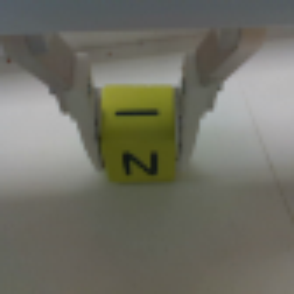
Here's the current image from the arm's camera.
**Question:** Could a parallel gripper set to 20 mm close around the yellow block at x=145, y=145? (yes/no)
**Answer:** No.

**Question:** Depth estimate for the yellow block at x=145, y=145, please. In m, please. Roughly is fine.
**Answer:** Around 0.17 m.

